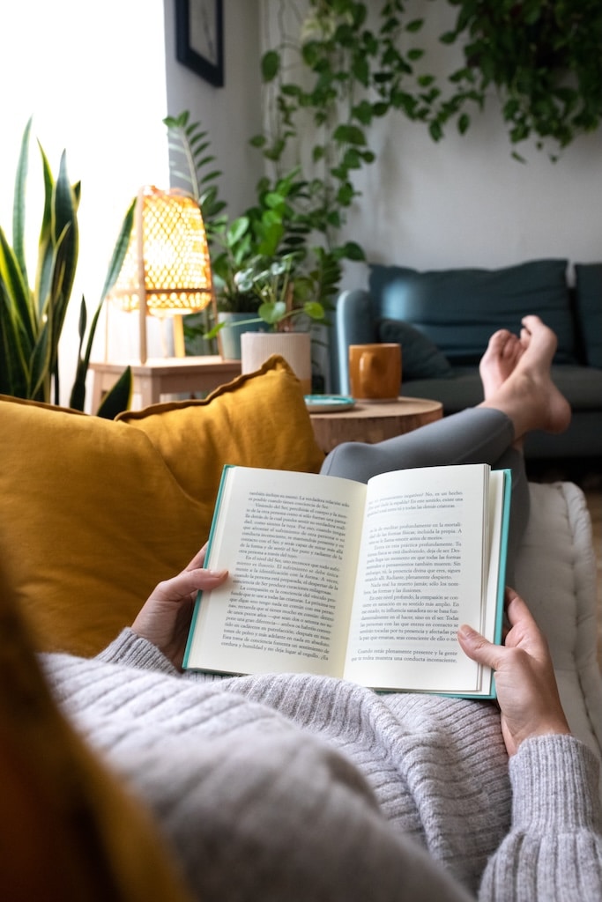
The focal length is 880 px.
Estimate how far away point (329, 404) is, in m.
1.667
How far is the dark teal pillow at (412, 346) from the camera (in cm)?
329.7
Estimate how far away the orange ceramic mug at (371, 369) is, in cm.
181.3
